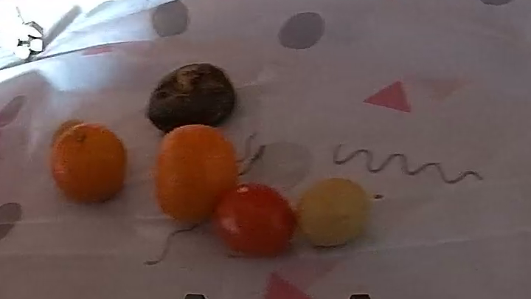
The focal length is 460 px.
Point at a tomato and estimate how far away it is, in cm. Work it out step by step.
Location: (255, 218)
Opposite edges: (216, 207), (293, 233)
Apparent size = sqrt((293 - 216)**2 + (233 - 207)**2) = 81 px
True size ~ 3.0 cm
Depth = focal length * true size / apparent size = 460 * 3.0 / 81 = 17.0 cm
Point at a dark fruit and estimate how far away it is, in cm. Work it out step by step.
Location: (198, 91)
Opposite edges: (149, 102), (234, 90)
Apparent size = sqrt((234 - 149)**2 + (102 - 90)**2) = 86 px
True size ~ 4.6 cm
Depth = focal length * true size / apparent size = 460 * 4.6 / 86 = 24.6 cm
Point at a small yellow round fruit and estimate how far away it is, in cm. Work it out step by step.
Location: (332, 207)
Opposite edges: (296, 212), (368, 212)
Apparent size = 368 - 296 = 72 px
True size ~ 2.7 cm
Depth = focal length * true size / apparent size = 460 * 2.7 / 72 = 17.2 cm
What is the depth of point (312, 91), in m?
0.245
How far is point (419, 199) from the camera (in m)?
0.182
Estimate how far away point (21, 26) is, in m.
0.352
